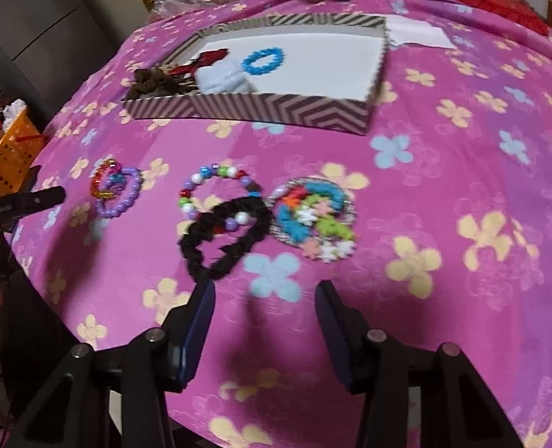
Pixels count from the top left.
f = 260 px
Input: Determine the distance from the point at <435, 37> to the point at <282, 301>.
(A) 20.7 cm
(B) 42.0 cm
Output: (B) 42.0 cm
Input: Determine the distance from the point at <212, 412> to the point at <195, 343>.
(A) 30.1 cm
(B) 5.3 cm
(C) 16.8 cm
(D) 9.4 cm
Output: (D) 9.4 cm
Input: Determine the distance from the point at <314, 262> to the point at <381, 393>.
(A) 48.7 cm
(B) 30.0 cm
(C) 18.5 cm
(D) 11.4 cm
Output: (D) 11.4 cm
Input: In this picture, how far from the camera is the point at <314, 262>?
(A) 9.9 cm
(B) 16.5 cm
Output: (B) 16.5 cm
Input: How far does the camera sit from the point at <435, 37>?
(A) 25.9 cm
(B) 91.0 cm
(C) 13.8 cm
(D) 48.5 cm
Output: (A) 25.9 cm
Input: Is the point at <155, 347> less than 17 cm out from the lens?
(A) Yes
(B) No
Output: (A) Yes
